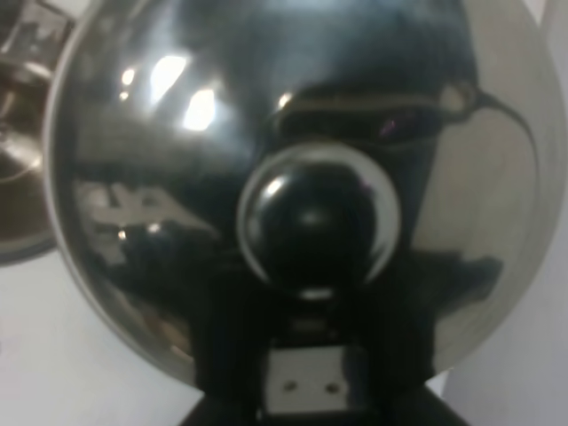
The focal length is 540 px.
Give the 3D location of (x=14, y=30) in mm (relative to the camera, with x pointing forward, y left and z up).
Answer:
(174, 87, 59)

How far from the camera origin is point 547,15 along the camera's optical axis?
0.953ft

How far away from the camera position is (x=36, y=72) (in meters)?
0.179

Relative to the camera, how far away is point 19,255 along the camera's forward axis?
19.7 cm

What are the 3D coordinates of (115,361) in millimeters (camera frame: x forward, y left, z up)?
(234, 73, -63)

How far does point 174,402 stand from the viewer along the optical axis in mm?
255

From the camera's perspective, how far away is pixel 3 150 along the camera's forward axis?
0.181 m

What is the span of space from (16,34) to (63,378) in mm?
135

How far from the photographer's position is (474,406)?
1.181 ft

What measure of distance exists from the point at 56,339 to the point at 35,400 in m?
0.028

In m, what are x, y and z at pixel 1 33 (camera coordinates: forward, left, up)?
(0.173, 0.090, 0.058)

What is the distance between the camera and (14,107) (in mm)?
180

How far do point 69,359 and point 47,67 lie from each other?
117 mm

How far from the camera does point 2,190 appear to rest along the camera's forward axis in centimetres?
18.4

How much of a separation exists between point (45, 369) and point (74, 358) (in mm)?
11

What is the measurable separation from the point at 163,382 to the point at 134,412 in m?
0.018

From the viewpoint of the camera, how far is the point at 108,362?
0.762 ft

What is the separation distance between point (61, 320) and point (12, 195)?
0.190 feet
